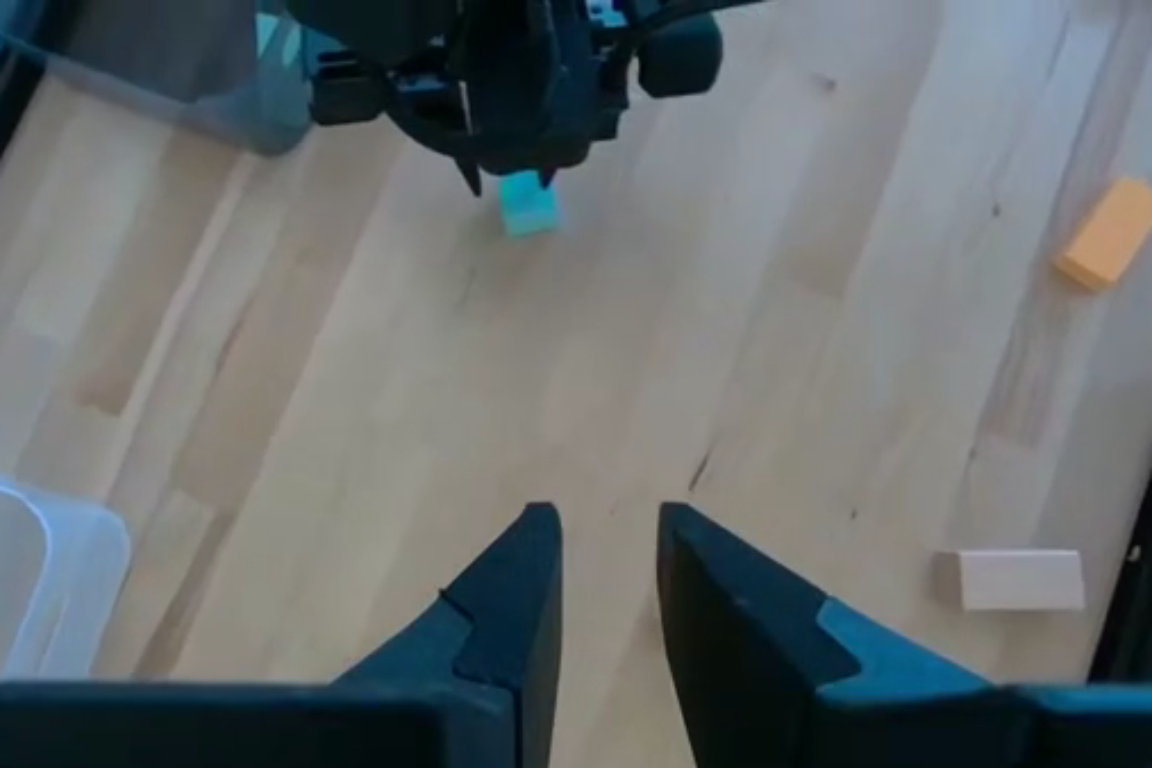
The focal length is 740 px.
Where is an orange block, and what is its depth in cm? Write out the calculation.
Location: (1098, 257)
Opposite edges: (1078, 281), (1149, 187)
Apparent size = √((1149 - 1078)² + (281 - 187)²) = 118 px
Physical size ≈ 6.9 cm
Distance from the camera = focal length × physical size / apparent size = 740 × 6.9 / 118 = 43.3 cm
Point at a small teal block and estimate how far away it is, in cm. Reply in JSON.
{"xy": [528, 201], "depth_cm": 42.1}
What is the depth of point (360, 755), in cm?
3.6
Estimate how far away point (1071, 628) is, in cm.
40.8
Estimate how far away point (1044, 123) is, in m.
0.44
